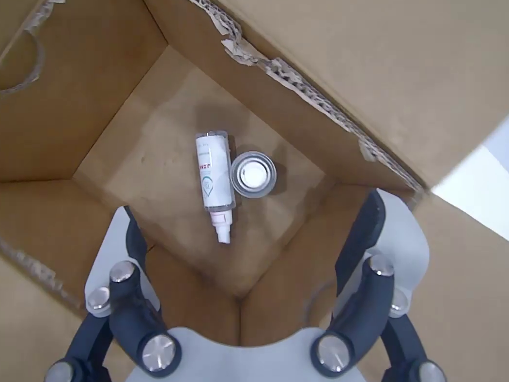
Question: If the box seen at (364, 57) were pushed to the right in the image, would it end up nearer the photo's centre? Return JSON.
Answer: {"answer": "no"}

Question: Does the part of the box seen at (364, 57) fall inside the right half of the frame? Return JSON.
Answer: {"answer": "yes"}

